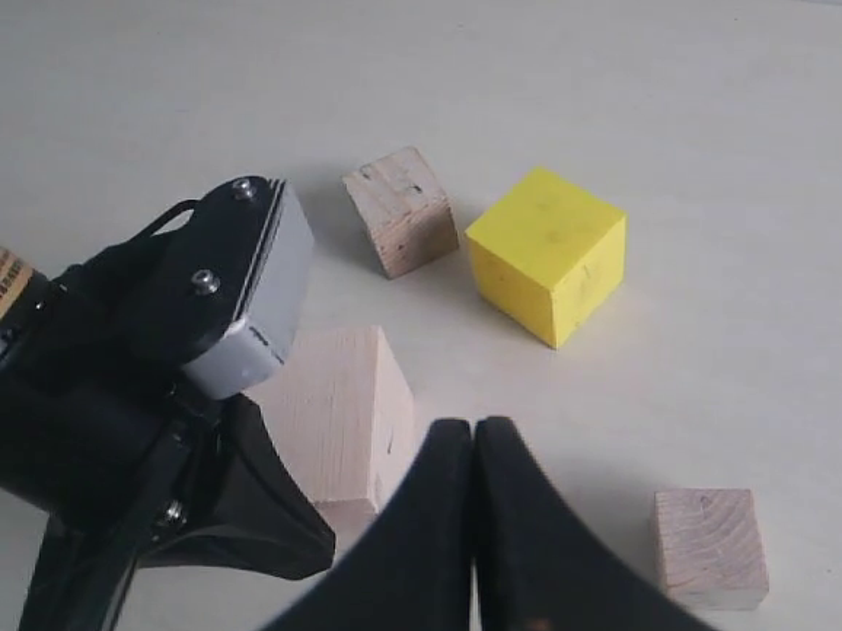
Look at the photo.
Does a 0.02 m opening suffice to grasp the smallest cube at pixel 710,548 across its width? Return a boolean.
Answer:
False
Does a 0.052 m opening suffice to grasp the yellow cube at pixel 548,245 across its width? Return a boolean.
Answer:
False
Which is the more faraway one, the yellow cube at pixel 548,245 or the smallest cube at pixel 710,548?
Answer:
The yellow cube
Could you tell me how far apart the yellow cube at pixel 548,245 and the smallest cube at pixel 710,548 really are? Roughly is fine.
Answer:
15 cm
